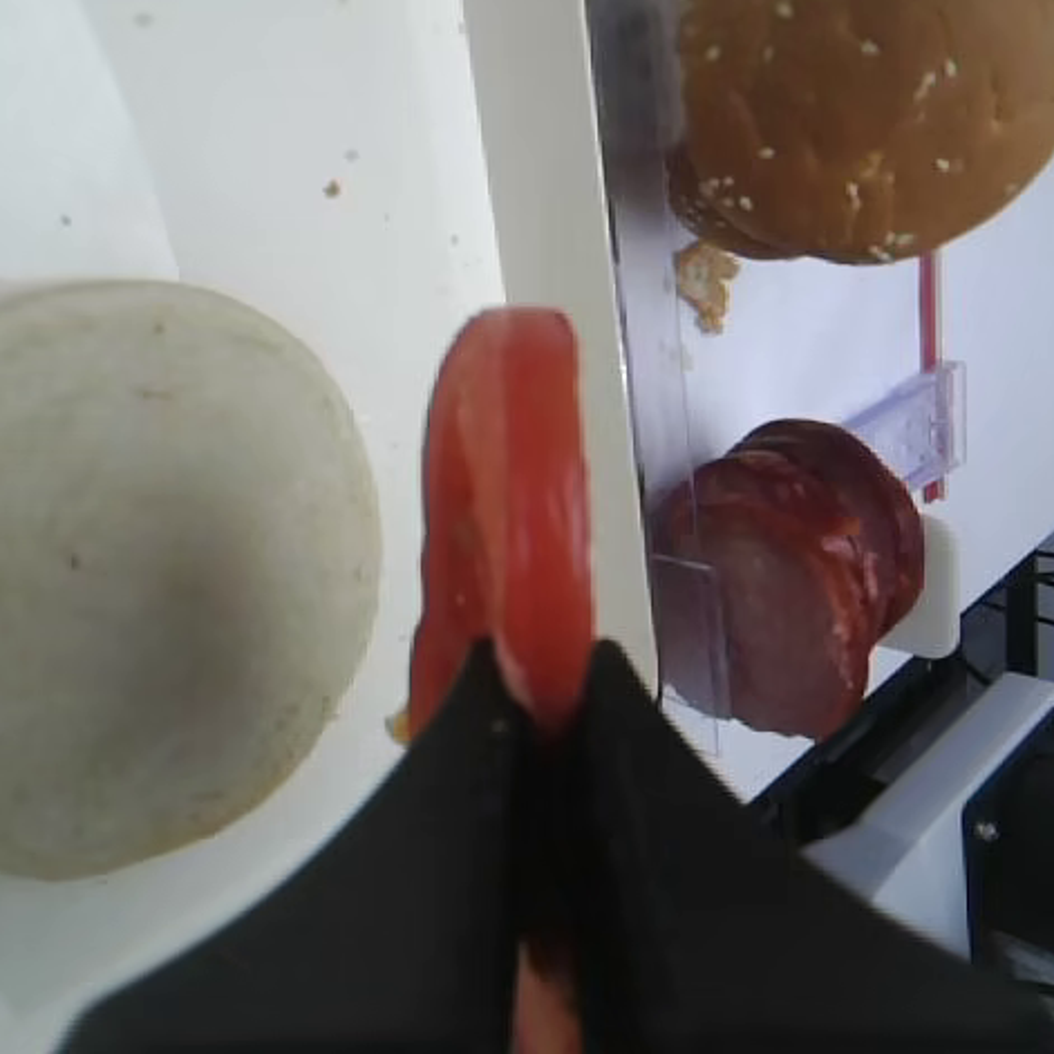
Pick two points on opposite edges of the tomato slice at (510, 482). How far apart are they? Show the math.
Actual span ≈ 3.5 cm
Opposite edges: (501, 668), (520, 310)
Span in the image = √((520 - 501)² + (668 - 310)²) = 359 px
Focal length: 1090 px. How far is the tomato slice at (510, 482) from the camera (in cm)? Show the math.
Depth = focal length × actual span / span in the image = 1090 × 3.5 / 359 = 10.6 cm
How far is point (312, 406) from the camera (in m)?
0.187
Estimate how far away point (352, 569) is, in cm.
19.7
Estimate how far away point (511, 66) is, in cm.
21.2
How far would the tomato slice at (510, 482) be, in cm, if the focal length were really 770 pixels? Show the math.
Depth = focal length × actual span / span in the image = 770 × 3.5 / 359 = 7.5 cm
